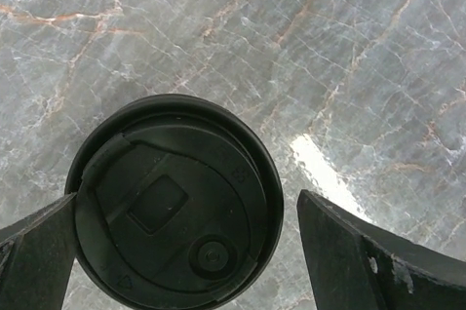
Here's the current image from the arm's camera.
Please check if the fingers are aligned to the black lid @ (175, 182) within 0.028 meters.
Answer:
yes
